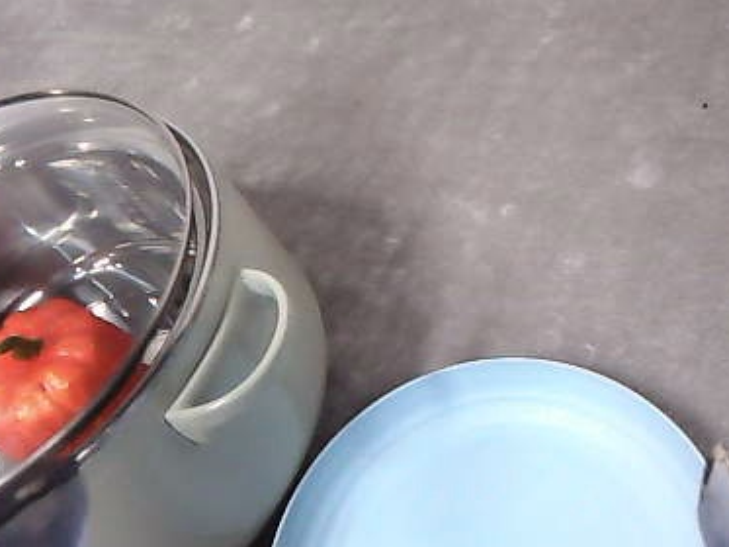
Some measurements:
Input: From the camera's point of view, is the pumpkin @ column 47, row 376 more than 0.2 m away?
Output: Yep.
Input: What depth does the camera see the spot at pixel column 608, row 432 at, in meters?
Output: That's 0.388 m.
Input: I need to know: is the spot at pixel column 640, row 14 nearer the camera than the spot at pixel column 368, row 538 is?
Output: Nope.
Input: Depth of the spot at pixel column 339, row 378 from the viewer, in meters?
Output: Depth: 0.471 m.
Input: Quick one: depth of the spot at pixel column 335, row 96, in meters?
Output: About 0.611 m.
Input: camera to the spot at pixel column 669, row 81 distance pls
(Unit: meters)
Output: Around 0.507 m.
